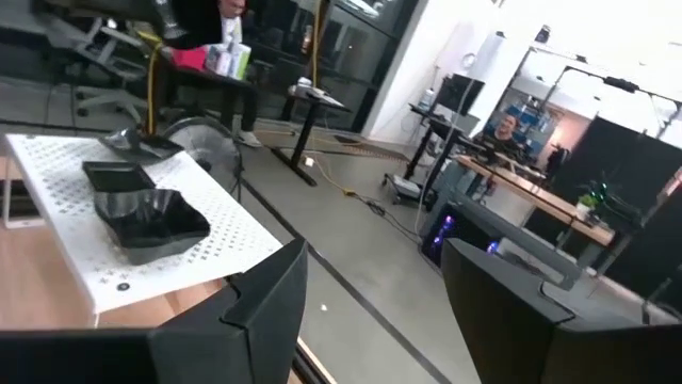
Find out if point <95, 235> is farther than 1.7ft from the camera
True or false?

False.

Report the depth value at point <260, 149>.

Around 11.7ft.

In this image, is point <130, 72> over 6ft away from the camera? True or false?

True.

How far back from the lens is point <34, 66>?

Around 9.1ft.

